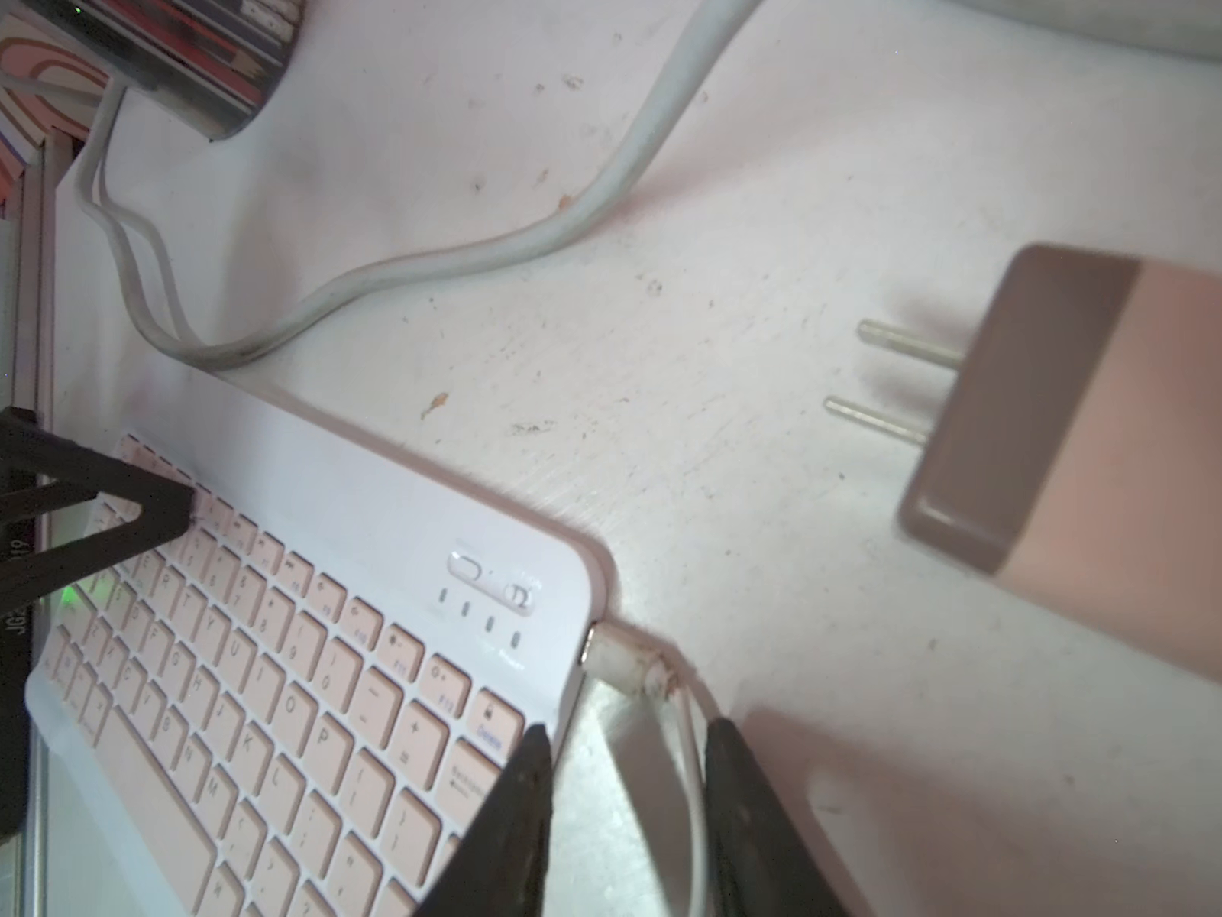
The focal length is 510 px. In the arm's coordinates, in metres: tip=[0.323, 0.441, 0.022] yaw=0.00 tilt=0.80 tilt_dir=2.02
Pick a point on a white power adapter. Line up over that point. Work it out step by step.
White power adapter: at (1115, 476)
Going straight down, the gripper lands at: (650, 740)
Error right in the image: about 0.069 m
Error up in the image: about 0.040 m
Image right, in the arm's axes = (cos(yaw), sin(yaw)) = (cos(0.00), sin(0.00)) = (1.000, 0.000)
Image up, in the arm's axes = (-sin(yaw), cos(yaw)) = (0.000, 1.000)
Move = error right * image right + error up * image up = 0.069 * (1.000, 0.000) + 0.040 * (0.000, 1.000) = (0.069, 0.040) m
Goal = tip + move = (0.323, 0.441) + (0.069, 0.040) = (0.392, 0.481) m
Distance to move = sqrt(0.069^2 + 0.040^2) = 0.080 m
Already lined up (within 0.02 m)? 0.080 >= 0.02, so no
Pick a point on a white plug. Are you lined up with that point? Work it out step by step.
White plug: at (622, 659)
Going straight down, the gripper lands at: (650, 740)
Error right in the image: about -0.004 m
Error up in the image: about 0.015 m
Image right, in the arm's axes = (cos(yaw), sin(yaw)) = (cos(0.00), sin(0.00)) = (1.000, 0.000)
Image up, in the arm's axes = (-sin(yaw), cos(yaw)) = (0.000, 1.000)
Move = error right * image right + error up * image up = -0.004 * (1.000, 0.000) + 0.015 * (0.000, 1.000) = (-0.004, 0.015) m
Goal = tip + move = (0.323, 0.441) + (-0.004, 0.015) = (0.319, 0.456) m
Distance to move = sqrt((-0.004)^2 + 0.015^2) = 0.016 m
Lined up (within 0.02 m)? 0.016 < 0.02, so yes
